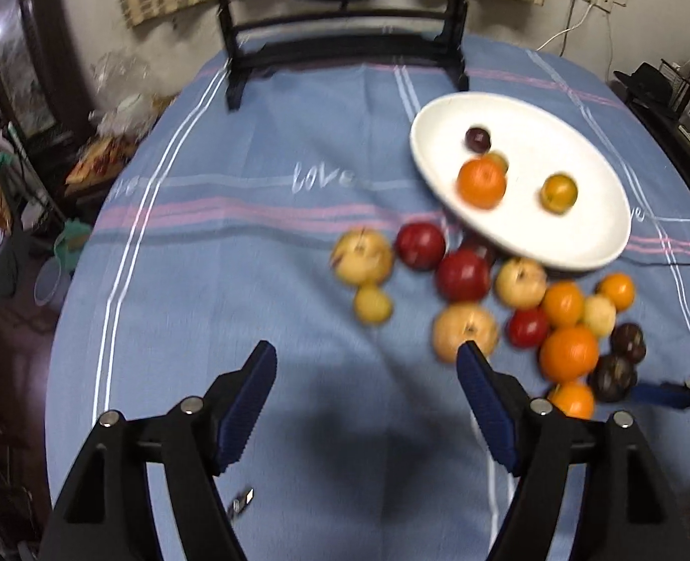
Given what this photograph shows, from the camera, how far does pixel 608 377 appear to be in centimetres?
16.2

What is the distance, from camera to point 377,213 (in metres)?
0.254

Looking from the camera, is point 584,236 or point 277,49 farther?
point 277,49

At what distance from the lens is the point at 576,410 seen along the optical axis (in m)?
0.147

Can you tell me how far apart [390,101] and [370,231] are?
9.12 inches

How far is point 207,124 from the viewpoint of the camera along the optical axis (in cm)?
33.9

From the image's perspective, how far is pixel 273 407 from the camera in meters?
0.191

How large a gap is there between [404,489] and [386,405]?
2.33 inches

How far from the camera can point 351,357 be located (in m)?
0.204

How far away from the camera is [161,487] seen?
0.159 metres

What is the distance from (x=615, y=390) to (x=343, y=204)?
27.9 cm

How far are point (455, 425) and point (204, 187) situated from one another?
0.992 ft

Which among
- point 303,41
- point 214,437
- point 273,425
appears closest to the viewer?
point 214,437

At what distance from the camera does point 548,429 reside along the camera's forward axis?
0.197ft

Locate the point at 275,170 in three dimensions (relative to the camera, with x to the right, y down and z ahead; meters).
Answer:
(-0.071, -0.109, 0.290)

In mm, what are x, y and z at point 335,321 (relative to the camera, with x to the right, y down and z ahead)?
(-7, 29, 214)

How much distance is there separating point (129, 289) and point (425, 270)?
25.7cm

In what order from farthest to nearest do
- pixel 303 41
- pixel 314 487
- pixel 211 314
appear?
pixel 303 41
pixel 211 314
pixel 314 487

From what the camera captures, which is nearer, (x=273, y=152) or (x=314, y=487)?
(x=314, y=487)

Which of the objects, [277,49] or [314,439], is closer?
[314,439]

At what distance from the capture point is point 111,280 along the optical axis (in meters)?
0.233

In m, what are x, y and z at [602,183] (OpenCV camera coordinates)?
(0.297, -0.109, 0.251)

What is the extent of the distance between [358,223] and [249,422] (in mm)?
195
